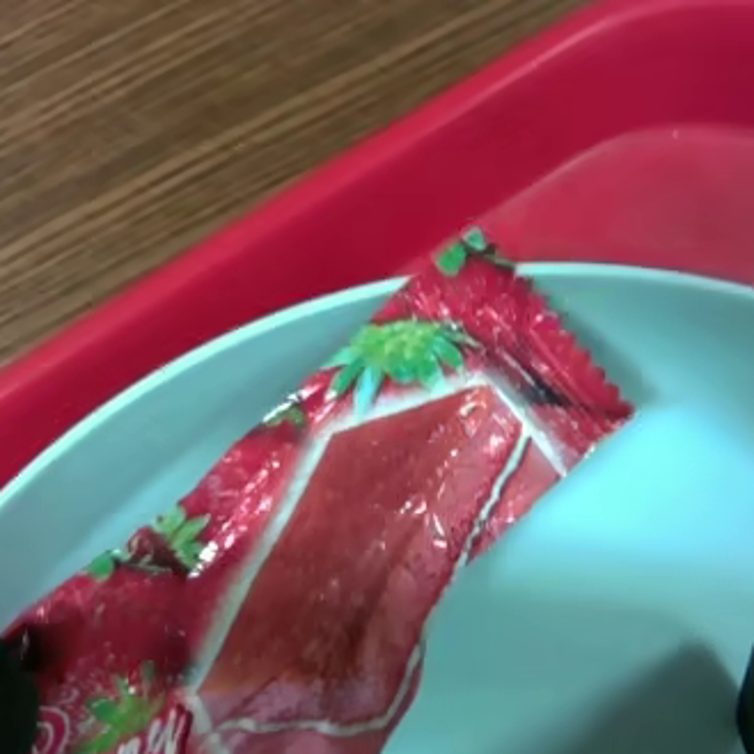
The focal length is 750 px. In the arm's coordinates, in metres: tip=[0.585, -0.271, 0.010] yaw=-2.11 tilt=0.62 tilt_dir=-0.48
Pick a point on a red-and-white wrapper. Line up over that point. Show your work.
Red-and-white wrapper: at (338, 551)
Going straight down, the gripper lands at: (378, 678)
Error right in the image ≈ -0.005 m
Error up in the image ≈ 0.017 m
Image right, in the arm's axes = (cos(yaw), sin(yaw)) = (cos(-2.11), sin(-2.11)) = (-0.513, -0.858)
Image up, in the arm's axes = (-sin(yaw), cos(yaw)) = (0.858, -0.513)
Move = error right × image right + error up × image up = -0.005 × (-0.513, -0.858) + 0.017 × (0.858, -0.513) = (0.017, -0.004) m
Goal = tip + move = (0.585, -0.271) + (0.017, -0.004) = (0.602, -0.275) m
Length of the move = √(0.017² + (-0.004)²) = 0.017 m
Already lined up (within 0.02 m)? 0.017 < 0.02, so yes
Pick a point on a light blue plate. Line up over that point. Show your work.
Light blue plate: at (752, 551)
Going straight down, the gripper lands at: (378, 678)
Error right in the image ≈ 0.049 m
Error up in the image ≈ 0.017 m
Image right, in the arm's axes = (cos(yaw), sin(yaw)) = (cos(-2.11), sin(-2.11)) = (-0.513, -0.858)
Image up, in the arm's axes = (-sin(yaw), cos(yaw)) = (0.858, -0.513)
Move = error right × image right + error up × image up = 0.049 × (-0.513, -0.858) + 0.017 × (0.858, -0.513) = (-0.011, -0.051) m
Goal = tip + move = (0.585, -0.271) + (-0.011, -0.051) = (0.574, -0.322) m
Length of the move = √((-0.011)² + (-0.051)²) = 0.052 m
Already lined up (within 0.02 m)? 0.052 ≥ 0.02, so no
